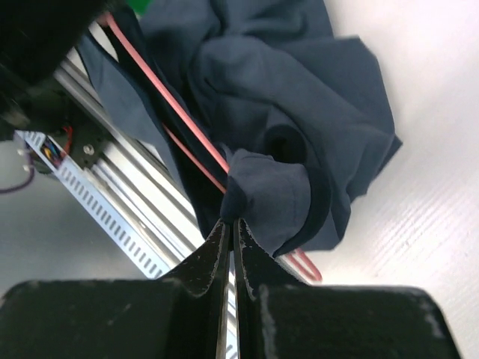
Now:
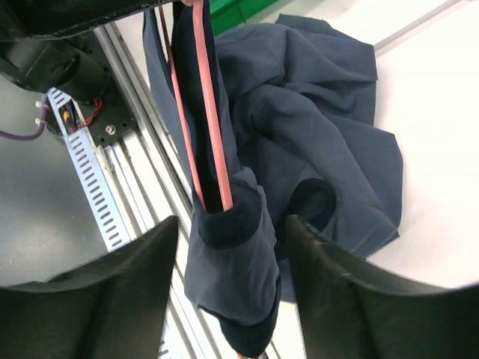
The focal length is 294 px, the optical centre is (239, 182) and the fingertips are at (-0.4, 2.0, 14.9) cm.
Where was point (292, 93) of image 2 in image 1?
[233, 38]
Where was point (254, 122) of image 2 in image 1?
[211, 85]
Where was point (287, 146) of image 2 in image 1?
[249, 96]
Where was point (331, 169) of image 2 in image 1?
[296, 102]
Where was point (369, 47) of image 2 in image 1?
out of view
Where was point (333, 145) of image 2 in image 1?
[290, 75]
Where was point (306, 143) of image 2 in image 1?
[263, 85]
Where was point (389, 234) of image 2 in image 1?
[386, 146]
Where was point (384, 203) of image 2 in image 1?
[370, 114]
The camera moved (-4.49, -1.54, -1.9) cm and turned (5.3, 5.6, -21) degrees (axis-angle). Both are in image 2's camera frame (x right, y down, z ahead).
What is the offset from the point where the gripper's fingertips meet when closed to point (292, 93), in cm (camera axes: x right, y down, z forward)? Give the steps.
Same point in image 1: (233, 38)
Lens distortion: small
Without the rotation = (233, 38) rotated by (-5.3, -5.6, 21) degrees = (251, 72)
Disparity in x = 251 - 292 = -41 px
Pixels from centre = 251 - 239 = 12 px
Depth = (focal length * move right - pixels from centre * move ahead) / disparity = (294 * (-4.49) - 12 * (-1.9)) / (-41) = (-1320.06 - (-22.8)) / (-41) = -1297.26 / (-41) = 31.6 cm
Right of the camera = (x - centre x) * depth / focal length = (292 - 239) * 31.6 / 294 = 5.7 cm
Down from the camera = (y - centre y) * depth / focal length = (93 - 182) * 31.6 / 294 = -9.6 cm
Offset = (right, down, depth) - fingertips = (5.7, -9.6, 31.6) - (-0.4, 2.0, 14.9) = (6.1, -11.6, 16.7) cm
Between the fingers? no
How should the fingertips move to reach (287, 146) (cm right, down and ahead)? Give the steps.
Same point in image 1: (249, 96)
Lens distortion: small
Without the rotation = (249, 96) rotated by (-5.3, -5.6, 21) degrees = (246, 128)
Disparity in x = 246 - 287 = -41 px
Pixels from centre = 246 - 239 = 7 px
Depth = (focal length * move right - pixels from centre * move ahead) / disparity = (294 * (-4.49) - 7 * (-1.9)) / (-41) = (-1320.06 - (-13.3)) / (-41) = -1306.76 / (-41) = 31.9 cm
Right of the camera = (x - centre x) * depth / focal length = (287 - 239) * 31.9 / 294 = 5.2 cm
Down from the camera = (y - centre y) * depth / focal length = (146 - 182) * 31.9 / 294 = -3.9 cm
Offset = (right, down, depth) - fingertips = (5.2, -3.9, 31.9) - (-0.4, 2.0, 14.9) = (5.6, -5.9, 17.0) cm
Between the fingers? no
